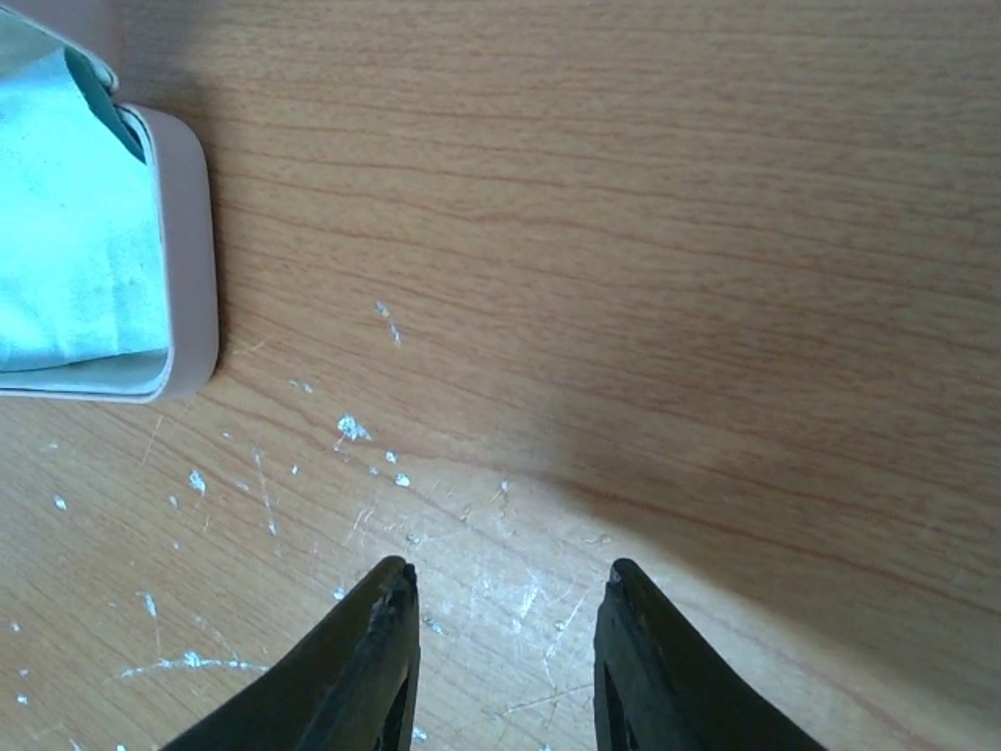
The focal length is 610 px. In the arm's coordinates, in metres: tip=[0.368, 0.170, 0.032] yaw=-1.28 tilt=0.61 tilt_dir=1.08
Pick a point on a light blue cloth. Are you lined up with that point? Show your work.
Light blue cloth: at (82, 257)
Spot straight below the gripper: (561, 538)
Error right in the image ≈ -0.133 m
Error up in the image ≈ 0.060 m
Image right, in the arm's axes = (cos(yaw), sin(yaw)) = (cos(-1.28), sin(-1.28)) = (0.287, -0.958)
Image up, in the arm's axes = (-sin(yaw), cos(yaw)) = (0.958, 0.287)
Move = error right * image right + error up * image up = -0.133 * (0.287, -0.958) + 0.060 * (0.958, 0.287) = (0.019, 0.145) m
Goal = tip + move = (0.368, 0.170) + (0.019, 0.145) = (0.387, 0.315) m
Length of the move = sqrt(0.019^2 + 0.145^2) = 0.146 m
Lined up (within 0.02 m)? 0.146 >= 0.02, so no
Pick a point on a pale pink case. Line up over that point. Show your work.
Pale pink case: at (82, 24)
Spot straight below the gripper: (561, 538)
Error right in the image ≈ -0.091 m
Error up in the image ≈ 0.101 m
Image right, in the arm's axes = (cos(yaw), sin(yaw)) = (cos(-1.28), sin(-1.28)) = (0.287, -0.958)
Image up, in the arm's axes = (-sin(yaw), cos(yaw)) = (0.958, 0.287)
Move = error right * image right + error up * image up = -0.091 * (0.287, -0.958) + 0.101 * (0.958, 0.287) = (0.071, 0.116) m
Goal = tip + move = (0.368, 0.170) + (0.071, 0.116) = (0.439, 0.286) m
Length of the move = sqrt(0.071^2 + 0.116^2) = 0.136 m
Lined up before the move (within 0.02 m)? 0.136 >= 0.02, so no
